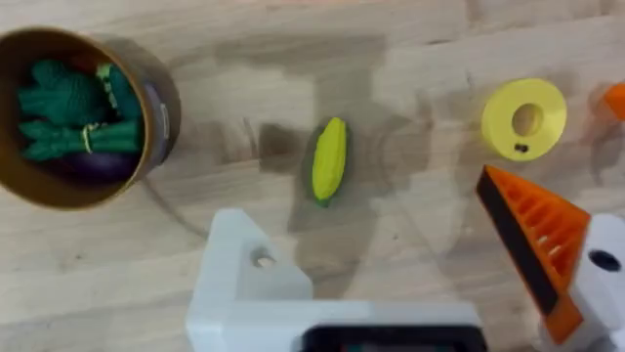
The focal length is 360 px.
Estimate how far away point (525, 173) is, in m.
0.422
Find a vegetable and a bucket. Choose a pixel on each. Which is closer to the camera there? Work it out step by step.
Vegetable: pixel (328, 159), depth ≈ 37.5 cm
Bucket: pixel (156, 108), depth ≈ 32.0 cm
Comparison: 32.0 < 37.5
Closer to the camera: bucket
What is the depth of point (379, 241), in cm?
41.8
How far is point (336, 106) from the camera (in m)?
0.395
